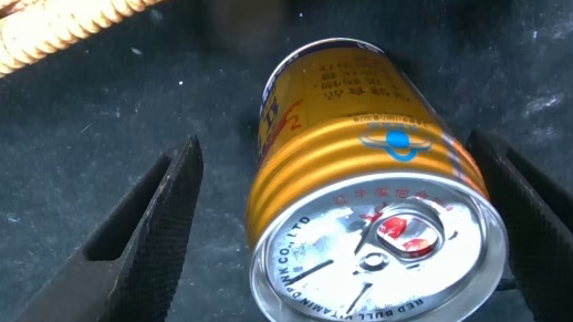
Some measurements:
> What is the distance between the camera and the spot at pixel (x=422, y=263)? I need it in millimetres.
Roughly 84 millimetres.
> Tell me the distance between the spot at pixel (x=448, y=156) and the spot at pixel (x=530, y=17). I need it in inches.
Roughly 3.9 inches.
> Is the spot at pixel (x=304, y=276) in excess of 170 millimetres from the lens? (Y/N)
N
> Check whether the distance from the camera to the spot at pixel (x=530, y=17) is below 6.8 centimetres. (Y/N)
N
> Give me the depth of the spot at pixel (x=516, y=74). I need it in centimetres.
Maybe 14.3 centimetres.
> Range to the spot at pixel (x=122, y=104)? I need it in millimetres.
Approximately 154 millimetres.
